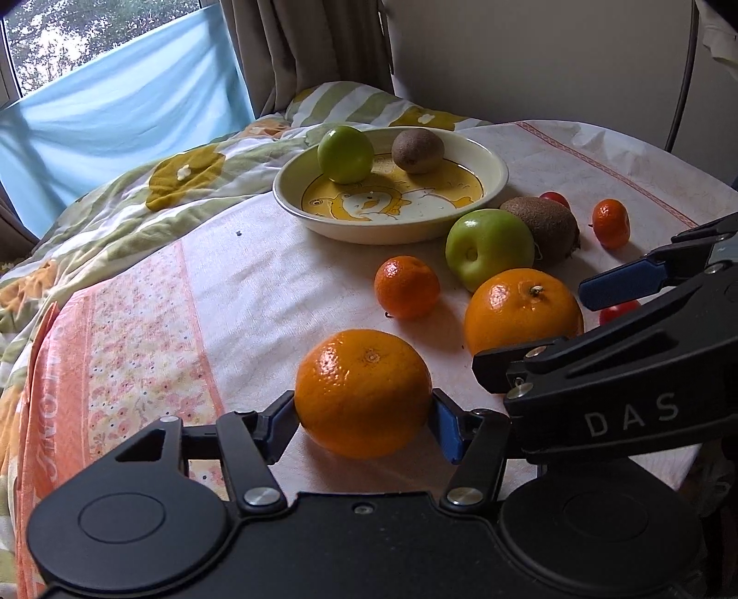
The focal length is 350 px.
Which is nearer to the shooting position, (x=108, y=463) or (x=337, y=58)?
(x=108, y=463)

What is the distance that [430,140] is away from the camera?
28.7 centimetres

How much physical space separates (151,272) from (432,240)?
251 millimetres

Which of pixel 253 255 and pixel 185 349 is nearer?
pixel 185 349

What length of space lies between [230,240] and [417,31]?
1257 millimetres

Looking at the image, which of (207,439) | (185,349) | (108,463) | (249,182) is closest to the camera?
(108,463)

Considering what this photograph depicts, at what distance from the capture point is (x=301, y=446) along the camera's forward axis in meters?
0.158

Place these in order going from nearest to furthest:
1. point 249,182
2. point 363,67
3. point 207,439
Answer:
point 207,439, point 249,182, point 363,67

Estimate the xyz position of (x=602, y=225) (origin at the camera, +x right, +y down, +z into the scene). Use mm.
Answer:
(183, -73, 212)

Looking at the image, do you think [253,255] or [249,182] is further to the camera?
[249,182]

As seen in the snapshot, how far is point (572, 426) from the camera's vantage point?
68 mm

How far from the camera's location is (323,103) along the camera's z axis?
984mm

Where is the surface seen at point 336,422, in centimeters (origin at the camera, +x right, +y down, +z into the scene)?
(-1.0, 3.6, 11.7)

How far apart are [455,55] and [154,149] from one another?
122.5cm

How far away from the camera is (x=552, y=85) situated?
691mm

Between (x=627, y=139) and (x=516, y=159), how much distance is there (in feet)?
0.541

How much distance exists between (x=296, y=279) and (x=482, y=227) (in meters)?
0.130

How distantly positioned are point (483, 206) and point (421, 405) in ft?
0.505

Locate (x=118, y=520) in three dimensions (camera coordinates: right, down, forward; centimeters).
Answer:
(-4.6, 3.8, 4.4)

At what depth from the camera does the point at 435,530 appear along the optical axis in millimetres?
53

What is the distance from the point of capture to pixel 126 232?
28.11 inches

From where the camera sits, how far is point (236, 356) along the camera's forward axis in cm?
20.0

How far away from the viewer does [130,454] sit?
0.238 feet
